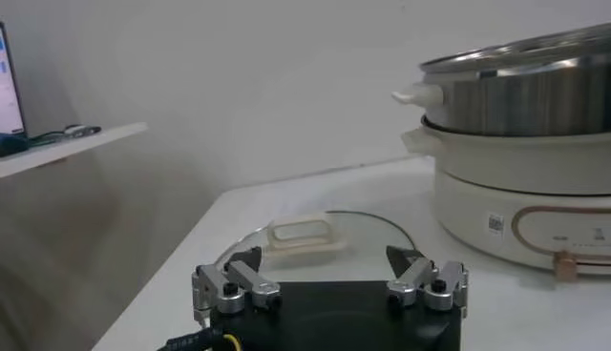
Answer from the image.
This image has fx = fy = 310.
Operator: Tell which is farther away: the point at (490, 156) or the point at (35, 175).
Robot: Probably the point at (35, 175).
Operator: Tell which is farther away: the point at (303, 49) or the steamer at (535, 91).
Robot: Probably the point at (303, 49).
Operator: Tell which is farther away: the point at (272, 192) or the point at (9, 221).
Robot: Probably the point at (9, 221).
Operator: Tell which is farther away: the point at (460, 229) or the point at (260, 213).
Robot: Probably the point at (260, 213).
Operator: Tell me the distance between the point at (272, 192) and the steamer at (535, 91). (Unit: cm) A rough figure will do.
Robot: Estimated: 54 centimeters.
